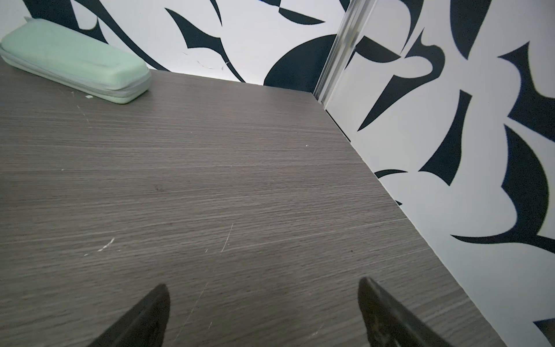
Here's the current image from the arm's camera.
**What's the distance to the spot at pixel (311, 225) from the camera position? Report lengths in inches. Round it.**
8 in

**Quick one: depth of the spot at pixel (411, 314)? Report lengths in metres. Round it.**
0.07 m

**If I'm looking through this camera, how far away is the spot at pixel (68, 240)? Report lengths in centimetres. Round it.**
14 cm

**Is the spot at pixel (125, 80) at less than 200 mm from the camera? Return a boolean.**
False

